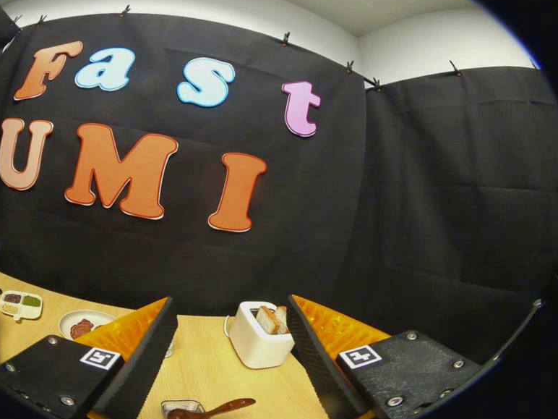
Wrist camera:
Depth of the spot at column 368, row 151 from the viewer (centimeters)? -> 107.8 centimeters
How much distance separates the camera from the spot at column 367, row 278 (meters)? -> 0.919 meters
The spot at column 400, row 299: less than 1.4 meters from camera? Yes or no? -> yes
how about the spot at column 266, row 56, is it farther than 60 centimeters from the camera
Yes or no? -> yes
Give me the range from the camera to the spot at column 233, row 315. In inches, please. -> 34.9 inches
